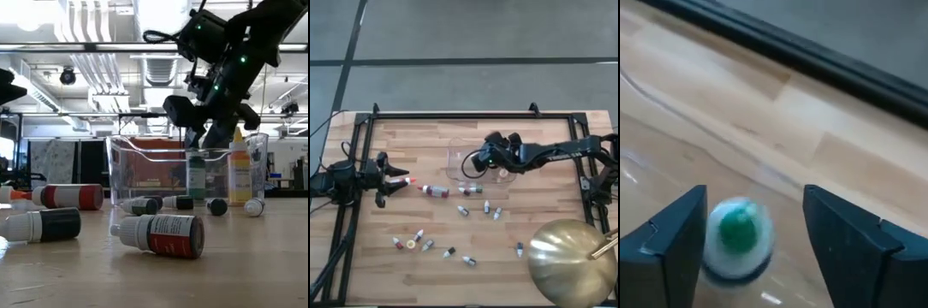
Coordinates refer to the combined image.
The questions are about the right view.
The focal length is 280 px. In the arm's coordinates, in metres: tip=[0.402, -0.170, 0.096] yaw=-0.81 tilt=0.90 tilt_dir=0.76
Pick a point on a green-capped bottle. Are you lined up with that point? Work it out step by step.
Green-capped bottle: at (738, 233)
Spot straight below the gripper: (749, 254)
Error right in the image ≈ -0.010 m
Error up in the image ≈ -0.012 m, after correcting for the viewing angle (in raw pixels, the point is above the landing spot)
Image right, in the arm's axes = (cos(yaw), sin(yaw)) = (cos(-0.81), sin(-0.81)) = (0.689, -0.724)
Image up, in the arm's axes = (-sin(yaw), cos(yaw)) = (0.724, 0.689)
Move = error right × image right + error up × image up = -0.010 × (0.689, -0.724) + (-0.012) × (0.724, 0.689) = (-0.016, -0.001) m
Goal = tip + move = (0.402, -0.170) + (-0.016, -0.001) = (0.386, -0.171) m
Length of the move = √((-0.016)² + (-0.001)²) = 0.016 m
Lined up (within 0.02 m)? 0.016 < 0.02, so yes
